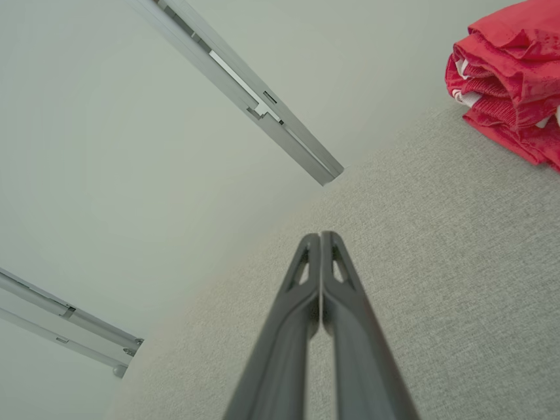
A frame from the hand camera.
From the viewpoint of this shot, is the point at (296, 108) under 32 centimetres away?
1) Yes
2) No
2
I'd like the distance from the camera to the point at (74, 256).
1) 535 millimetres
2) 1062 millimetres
2
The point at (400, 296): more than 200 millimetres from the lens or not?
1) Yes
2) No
1
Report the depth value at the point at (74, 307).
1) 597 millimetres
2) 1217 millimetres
2
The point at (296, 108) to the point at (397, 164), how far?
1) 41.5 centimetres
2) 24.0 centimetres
1
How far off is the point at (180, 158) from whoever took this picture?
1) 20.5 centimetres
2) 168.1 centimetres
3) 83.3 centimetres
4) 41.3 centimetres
3
